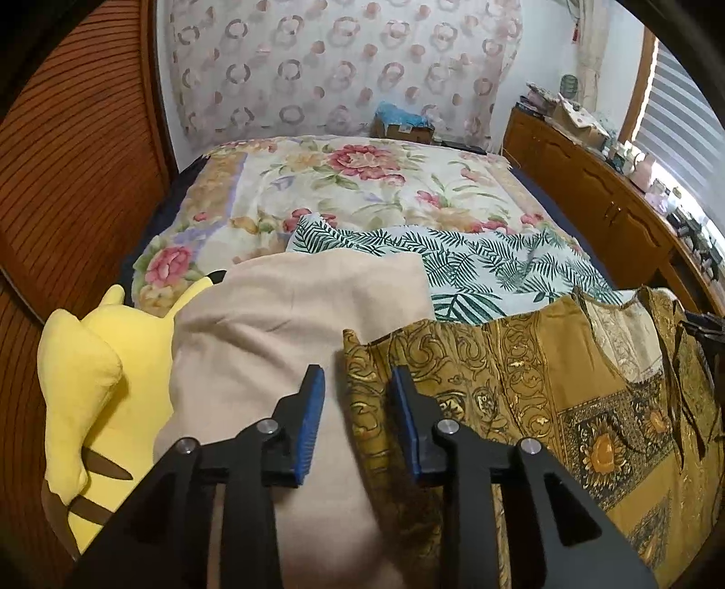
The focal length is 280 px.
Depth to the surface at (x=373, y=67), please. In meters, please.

1.284 m.

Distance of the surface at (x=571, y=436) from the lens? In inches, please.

5.0 in.

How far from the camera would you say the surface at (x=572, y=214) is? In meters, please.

1.253 m.

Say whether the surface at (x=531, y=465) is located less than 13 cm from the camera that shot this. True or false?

True.

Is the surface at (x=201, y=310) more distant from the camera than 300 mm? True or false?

False.

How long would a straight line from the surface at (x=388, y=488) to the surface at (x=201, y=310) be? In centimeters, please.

13.4 cm.

